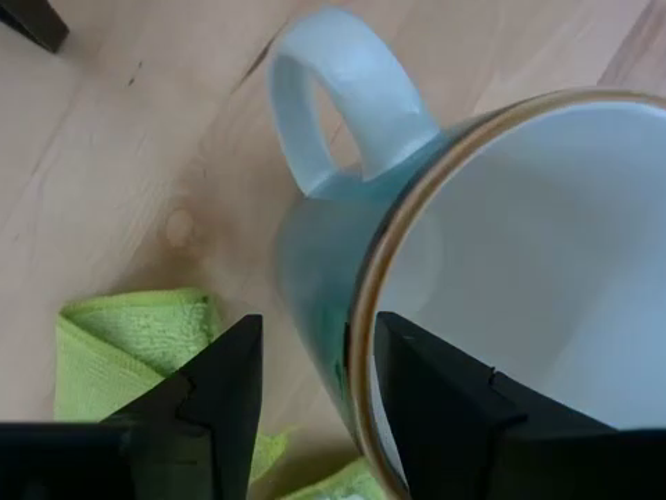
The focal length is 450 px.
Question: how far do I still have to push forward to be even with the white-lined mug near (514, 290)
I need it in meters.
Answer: Approx. 0.034 meters.

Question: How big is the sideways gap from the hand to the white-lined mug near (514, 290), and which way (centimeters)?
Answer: Roughly 6.8 centimeters right for the white-lined mug near (514, 290).

